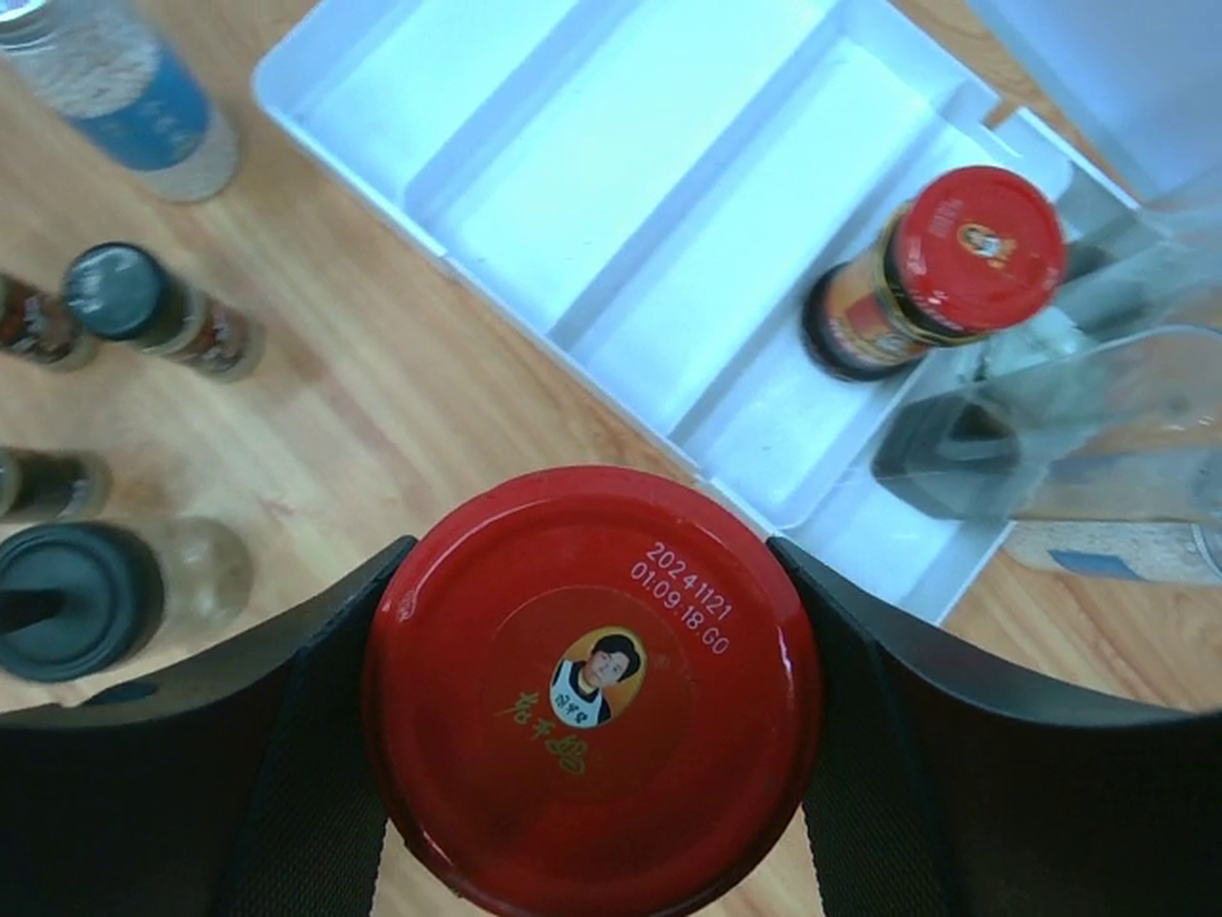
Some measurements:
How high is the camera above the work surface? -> Roughly 40.5 cm.
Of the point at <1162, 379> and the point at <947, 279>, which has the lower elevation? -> The point at <947, 279>.
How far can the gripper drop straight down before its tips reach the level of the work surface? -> Roughly 25.5 cm.
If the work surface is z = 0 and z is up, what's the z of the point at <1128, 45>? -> Roughly 2.9 cm.
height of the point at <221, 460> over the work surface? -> Roughly 0.0 cm.
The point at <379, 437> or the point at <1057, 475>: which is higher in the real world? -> The point at <1057, 475>.
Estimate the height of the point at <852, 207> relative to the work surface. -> Roughly 1.8 cm.
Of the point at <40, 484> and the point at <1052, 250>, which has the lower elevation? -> The point at <40, 484>.
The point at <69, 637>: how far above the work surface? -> Roughly 11.0 cm.
